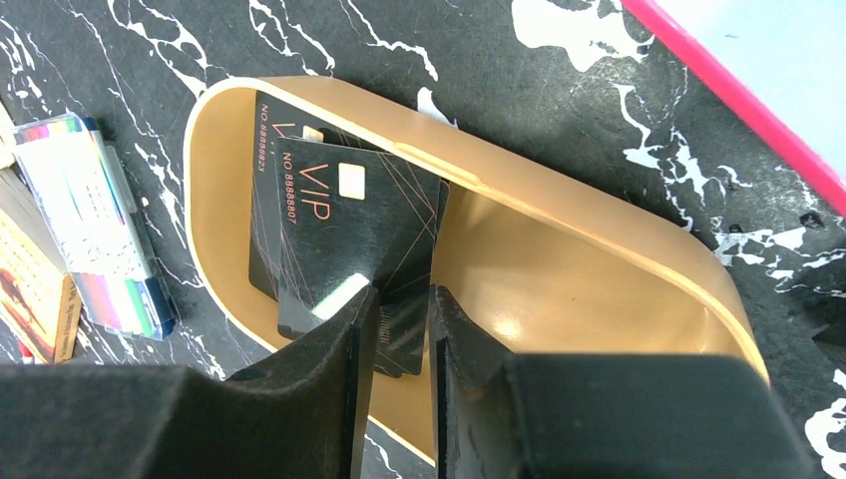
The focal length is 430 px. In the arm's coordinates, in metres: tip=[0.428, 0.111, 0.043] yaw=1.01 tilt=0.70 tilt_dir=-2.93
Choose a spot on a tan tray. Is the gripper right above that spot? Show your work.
Tan tray: at (577, 274)
Where the gripper would land: (400, 295)
Offset right in the image: about 0.052 m
Offset up in the image: about 0.011 m
Image right, in the arm's axes = (cos(yaw), sin(yaw)) = (cos(1.01), sin(1.01)) = (0.532, 0.847)
Image up, in the arm's axes = (-sin(yaw), cos(yaw)) = (-0.847, 0.532)
Move = offset right * image right + offset up * image up = 0.052 * (0.532, 0.847) + 0.011 * (-0.847, 0.532) = (0.018, 0.050) m
Target = tip + move = (0.428, 0.111) + (0.018, 0.050) = (0.446, 0.161) m
Length of the move = sqrt(0.018^2 + 0.050^2) = 0.053 m
Lined up (within 0.02 m)? 0.053 >= 0.02, so no
